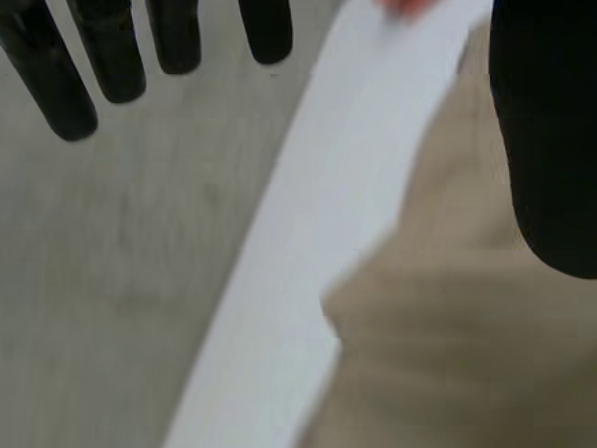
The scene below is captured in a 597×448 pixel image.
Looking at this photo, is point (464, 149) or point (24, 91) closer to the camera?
point (464, 149)

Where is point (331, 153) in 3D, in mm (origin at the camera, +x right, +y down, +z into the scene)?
(38, -83, 637)

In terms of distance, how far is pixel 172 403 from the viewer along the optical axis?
25.59 inches

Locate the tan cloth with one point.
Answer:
(518, 419)

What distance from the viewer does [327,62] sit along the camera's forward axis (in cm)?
83.2

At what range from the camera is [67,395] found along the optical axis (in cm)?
58.9

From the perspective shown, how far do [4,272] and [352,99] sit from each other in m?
0.450

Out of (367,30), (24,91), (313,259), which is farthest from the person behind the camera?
(367,30)

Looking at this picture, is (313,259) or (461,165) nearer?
(461,165)

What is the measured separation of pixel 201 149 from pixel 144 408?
0.348 m

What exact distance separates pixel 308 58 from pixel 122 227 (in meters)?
0.424

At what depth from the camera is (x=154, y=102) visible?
0.722 m

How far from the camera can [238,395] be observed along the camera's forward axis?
52.8 centimetres

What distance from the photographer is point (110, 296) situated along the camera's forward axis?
63.8 cm

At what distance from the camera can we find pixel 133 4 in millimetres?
734

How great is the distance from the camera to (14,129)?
618mm

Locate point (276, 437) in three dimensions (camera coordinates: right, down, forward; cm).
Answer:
(-1.8, 17.3, 43.2)

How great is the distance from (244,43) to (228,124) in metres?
0.142
